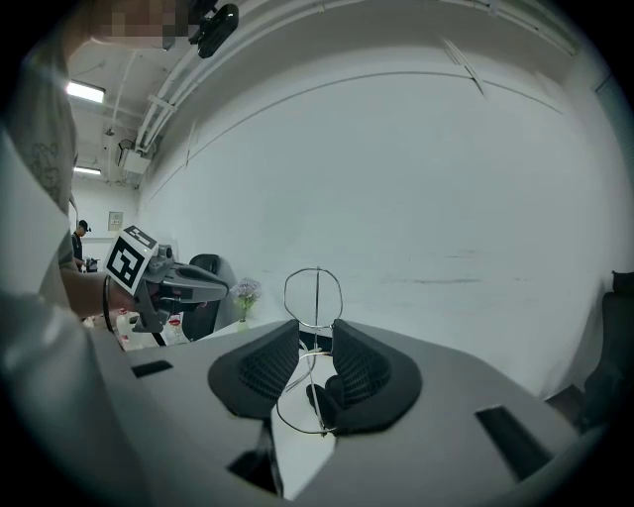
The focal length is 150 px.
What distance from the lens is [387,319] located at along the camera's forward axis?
54.0cm

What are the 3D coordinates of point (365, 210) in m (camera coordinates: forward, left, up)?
(0.560, -0.178, 0.156)

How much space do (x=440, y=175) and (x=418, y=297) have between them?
469 millimetres

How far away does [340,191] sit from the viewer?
59.0cm

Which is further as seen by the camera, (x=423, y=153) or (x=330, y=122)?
(x=330, y=122)

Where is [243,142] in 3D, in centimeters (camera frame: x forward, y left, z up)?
(78.4, 49.2, 70.3)

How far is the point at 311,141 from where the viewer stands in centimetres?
62.0

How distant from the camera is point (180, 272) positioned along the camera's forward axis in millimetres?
194

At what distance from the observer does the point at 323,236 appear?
627 mm

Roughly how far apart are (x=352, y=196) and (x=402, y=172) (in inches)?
8.65

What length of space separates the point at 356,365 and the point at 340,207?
0.575m

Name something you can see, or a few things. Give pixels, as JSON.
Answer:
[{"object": "glasses", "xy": [312, 295]}]

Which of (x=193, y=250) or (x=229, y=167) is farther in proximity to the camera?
(x=193, y=250)

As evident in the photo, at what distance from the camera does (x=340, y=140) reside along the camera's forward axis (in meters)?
0.574

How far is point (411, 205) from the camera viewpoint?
49.0 centimetres

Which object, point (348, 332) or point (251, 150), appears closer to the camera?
point (348, 332)

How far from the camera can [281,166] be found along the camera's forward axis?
2.245 feet

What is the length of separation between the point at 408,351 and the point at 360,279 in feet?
1.751
